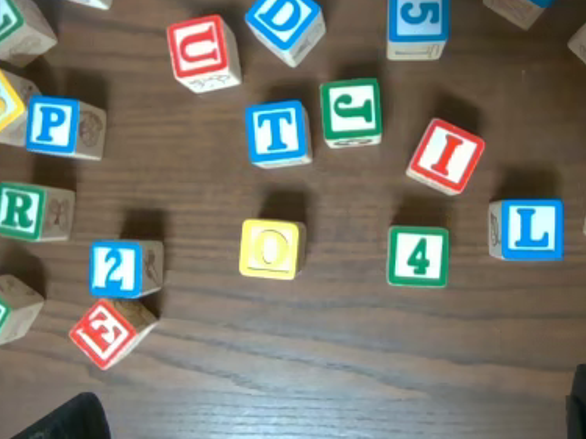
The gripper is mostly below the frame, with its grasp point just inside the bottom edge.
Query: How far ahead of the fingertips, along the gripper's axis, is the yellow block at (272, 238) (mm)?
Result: The yellow block at (272, 238) is 173 millimetres ahead.
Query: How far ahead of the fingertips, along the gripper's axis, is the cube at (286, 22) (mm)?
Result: The cube at (286, 22) is 216 millimetres ahead.
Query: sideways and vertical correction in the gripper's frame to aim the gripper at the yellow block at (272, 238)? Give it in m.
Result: Shift 0.027 metres left and 0.041 metres down.
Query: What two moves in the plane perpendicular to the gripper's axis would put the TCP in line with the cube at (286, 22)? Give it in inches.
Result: It's 0.8 inches left and 2.5 inches up in the gripper's frame.
